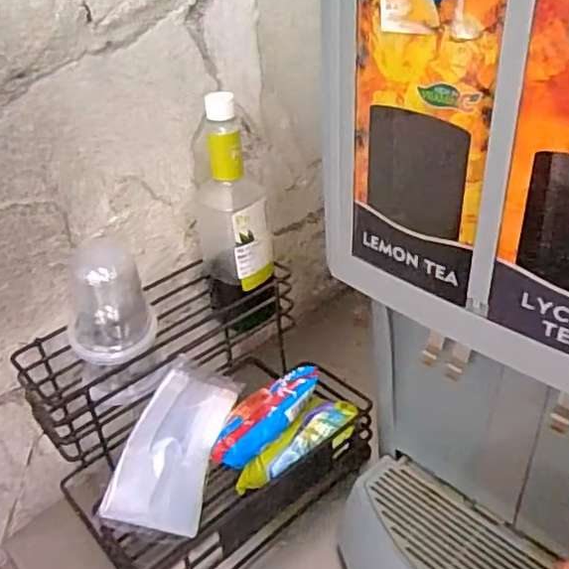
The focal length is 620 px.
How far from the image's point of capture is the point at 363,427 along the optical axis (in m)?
0.717

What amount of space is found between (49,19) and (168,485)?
0.463 metres

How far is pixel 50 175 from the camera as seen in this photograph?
596 millimetres

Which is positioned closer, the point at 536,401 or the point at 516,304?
the point at 516,304

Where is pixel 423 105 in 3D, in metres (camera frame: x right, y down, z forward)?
(0.078, -0.101, 0.340)

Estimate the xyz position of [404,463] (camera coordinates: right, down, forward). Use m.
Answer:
(0.124, 0.183, 0.663)

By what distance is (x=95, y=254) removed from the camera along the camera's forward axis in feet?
1.879

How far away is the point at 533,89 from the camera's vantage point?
29.1 cm

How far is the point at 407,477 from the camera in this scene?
649 millimetres

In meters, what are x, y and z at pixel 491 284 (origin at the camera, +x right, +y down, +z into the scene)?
(0.120, -0.001, 0.364)

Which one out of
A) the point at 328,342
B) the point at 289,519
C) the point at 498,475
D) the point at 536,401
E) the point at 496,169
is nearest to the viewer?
the point at 496,169

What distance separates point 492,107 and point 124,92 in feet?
1.395

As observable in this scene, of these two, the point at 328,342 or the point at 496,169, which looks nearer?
the point at 496,169

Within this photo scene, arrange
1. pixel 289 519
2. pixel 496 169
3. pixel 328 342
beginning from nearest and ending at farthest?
pixel 496 169 < pixel 289 519 < pixel 328 342

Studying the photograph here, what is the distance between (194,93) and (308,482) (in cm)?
43.9

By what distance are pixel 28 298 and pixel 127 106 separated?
224 millimetres

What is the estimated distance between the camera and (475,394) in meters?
0.554

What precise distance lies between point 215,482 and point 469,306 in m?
0.424

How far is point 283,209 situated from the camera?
0.828 m

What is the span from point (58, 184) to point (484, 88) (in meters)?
0.443

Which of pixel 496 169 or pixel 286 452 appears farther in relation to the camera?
pixel 286 452

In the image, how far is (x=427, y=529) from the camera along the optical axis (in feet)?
1.948

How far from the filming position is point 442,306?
0.398m
